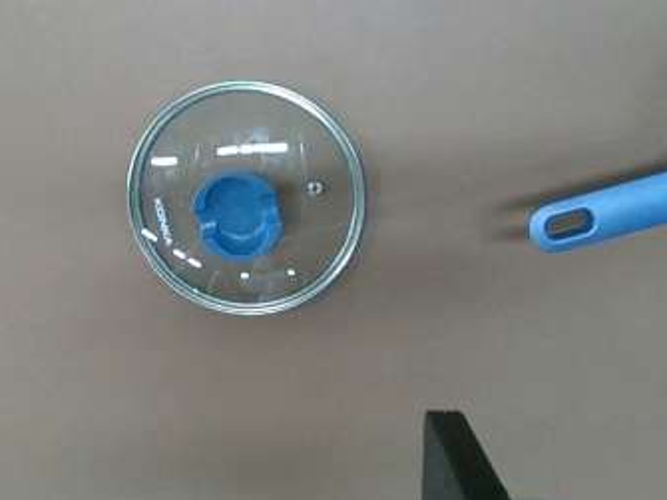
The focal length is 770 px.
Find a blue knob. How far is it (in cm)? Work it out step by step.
Location: (237, 208)
Endpoints: (224, 173), (251, 258)
Span in pixels = √((251 − 224)² + (258 − 173)²) = 89 px
True span ≈ 6.1 cm
Distance = focal length × true span / span in pixels = 770 × 6.1 / 89 = 52.8 cm
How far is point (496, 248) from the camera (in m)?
0.547
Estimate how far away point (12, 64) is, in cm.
56.3
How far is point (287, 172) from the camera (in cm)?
55.4
